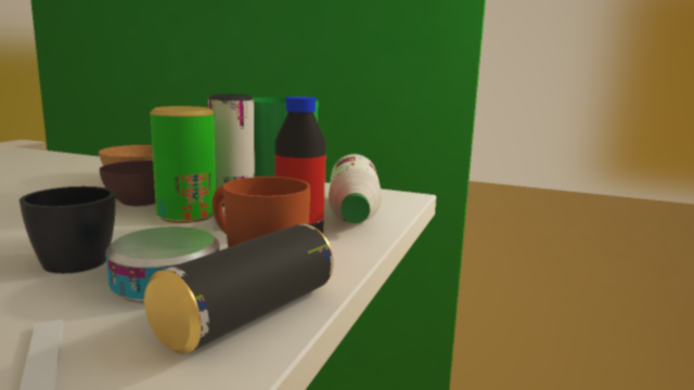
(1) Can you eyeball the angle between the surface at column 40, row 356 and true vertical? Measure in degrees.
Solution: 90
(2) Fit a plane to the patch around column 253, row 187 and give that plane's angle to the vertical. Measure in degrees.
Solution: 1
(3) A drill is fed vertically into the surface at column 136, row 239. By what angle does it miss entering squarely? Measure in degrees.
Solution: 0
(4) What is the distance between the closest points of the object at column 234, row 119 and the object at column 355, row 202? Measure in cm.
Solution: 10
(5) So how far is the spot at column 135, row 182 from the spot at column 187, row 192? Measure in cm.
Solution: 8
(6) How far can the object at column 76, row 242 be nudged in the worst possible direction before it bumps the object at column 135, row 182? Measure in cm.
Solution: 12
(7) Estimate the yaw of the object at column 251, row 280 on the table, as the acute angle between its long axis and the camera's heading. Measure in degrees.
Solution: 36
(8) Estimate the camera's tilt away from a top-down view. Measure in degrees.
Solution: 76
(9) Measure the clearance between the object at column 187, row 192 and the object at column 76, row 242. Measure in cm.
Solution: 9
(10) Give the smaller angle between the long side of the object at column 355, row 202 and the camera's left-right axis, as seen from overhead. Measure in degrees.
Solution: 90
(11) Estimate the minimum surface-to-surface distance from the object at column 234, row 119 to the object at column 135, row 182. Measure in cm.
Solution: 4
